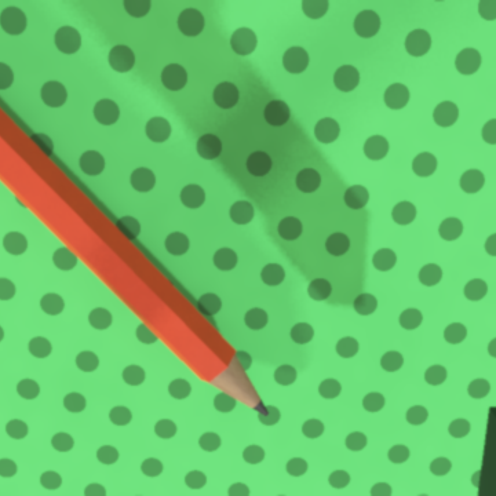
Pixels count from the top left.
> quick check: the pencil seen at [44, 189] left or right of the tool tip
left
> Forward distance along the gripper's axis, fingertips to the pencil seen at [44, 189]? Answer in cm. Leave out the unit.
1.5
